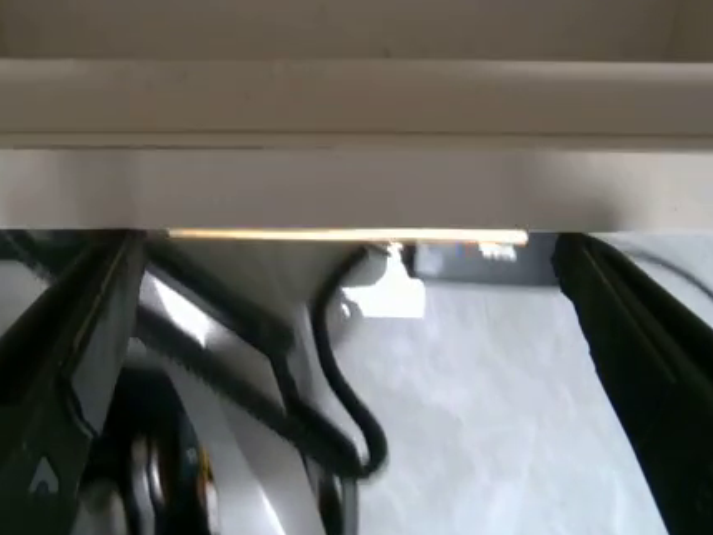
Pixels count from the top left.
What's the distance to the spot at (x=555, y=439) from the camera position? 74.5 cm
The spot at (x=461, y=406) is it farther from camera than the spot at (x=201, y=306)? yes
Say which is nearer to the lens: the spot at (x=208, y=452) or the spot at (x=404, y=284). the spot at (x=208, y=452)
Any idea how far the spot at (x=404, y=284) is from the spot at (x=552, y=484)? 37.0 cm
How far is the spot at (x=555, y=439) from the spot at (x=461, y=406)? 14.0 cm
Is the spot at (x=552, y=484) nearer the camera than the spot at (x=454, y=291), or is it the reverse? the spot at (x=454, y=291)
